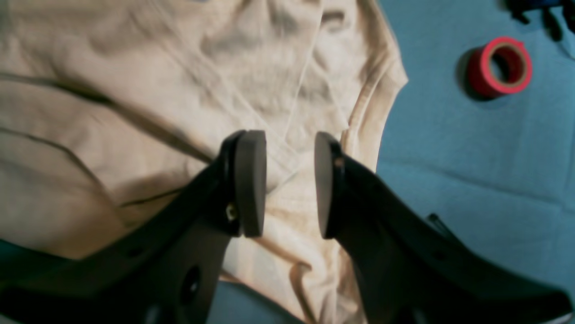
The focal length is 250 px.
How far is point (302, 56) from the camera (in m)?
0.16
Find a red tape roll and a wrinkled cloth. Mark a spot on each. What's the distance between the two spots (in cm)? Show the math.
Red tape roll: pixel (504, 47), depth ≈ 19.7 cm
Wrinkled cloth: pixel (136, 78), depth ≈ 15.3 cm
Difference across the image ≈ 27.3 cm
Depth difference = 19.7 − 15.3 = 4.4 cm
Total distance = √(difference across the image² + depth difference²) = √(27.3² + 4.4²) = 27.7 cm
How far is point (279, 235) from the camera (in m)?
0.16
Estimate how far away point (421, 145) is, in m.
0.19
